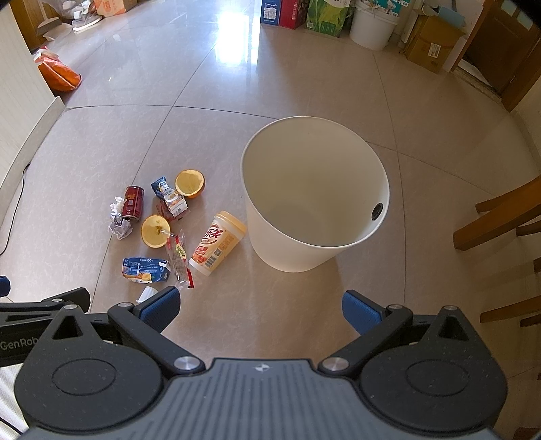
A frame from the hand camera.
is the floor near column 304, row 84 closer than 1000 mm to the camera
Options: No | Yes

Yes

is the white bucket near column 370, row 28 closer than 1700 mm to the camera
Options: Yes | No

Yes

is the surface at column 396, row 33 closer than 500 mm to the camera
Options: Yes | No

No

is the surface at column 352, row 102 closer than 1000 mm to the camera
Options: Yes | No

Yes

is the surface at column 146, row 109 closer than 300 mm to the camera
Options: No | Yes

No

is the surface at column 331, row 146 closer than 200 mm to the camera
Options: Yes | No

No

